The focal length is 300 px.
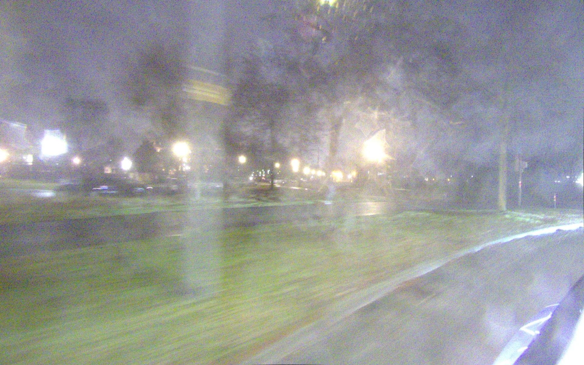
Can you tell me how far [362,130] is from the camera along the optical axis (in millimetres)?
7726

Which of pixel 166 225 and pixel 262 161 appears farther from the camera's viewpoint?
pixel 262 161

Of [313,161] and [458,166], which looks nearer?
[313,161]

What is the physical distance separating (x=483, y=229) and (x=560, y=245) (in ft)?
5.73

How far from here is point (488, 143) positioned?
56.0 meters

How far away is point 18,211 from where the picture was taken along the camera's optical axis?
924 cm

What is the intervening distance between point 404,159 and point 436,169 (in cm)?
652

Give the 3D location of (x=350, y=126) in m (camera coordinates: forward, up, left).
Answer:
(7.60, 1.26, -1.57)

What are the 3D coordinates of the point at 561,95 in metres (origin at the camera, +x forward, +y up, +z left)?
(13.75, 3.67, -12.47)

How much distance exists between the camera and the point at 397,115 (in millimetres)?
19565

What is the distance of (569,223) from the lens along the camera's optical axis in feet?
34.4

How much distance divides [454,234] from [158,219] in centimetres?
825

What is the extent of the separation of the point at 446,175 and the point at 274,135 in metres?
42.4

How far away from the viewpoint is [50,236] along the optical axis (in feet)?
21.1

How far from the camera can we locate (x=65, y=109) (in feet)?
214

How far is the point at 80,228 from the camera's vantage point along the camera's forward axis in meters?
7.26

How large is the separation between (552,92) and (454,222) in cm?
903

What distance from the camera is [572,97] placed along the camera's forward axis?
13403 mm

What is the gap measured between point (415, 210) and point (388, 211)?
1.67 meters

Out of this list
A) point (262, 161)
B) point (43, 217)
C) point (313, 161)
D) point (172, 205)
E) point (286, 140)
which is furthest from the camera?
point (262, 161)

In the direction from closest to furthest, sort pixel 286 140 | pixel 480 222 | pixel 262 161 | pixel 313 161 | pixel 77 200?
pixel 480 222 → pixel 77 200 → pixel 286 140 → pixel 313 161 → pixel 262 161

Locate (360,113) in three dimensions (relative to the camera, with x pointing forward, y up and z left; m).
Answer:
(7.76, 1.62, -1.86)

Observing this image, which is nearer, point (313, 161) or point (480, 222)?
point (480, 222)
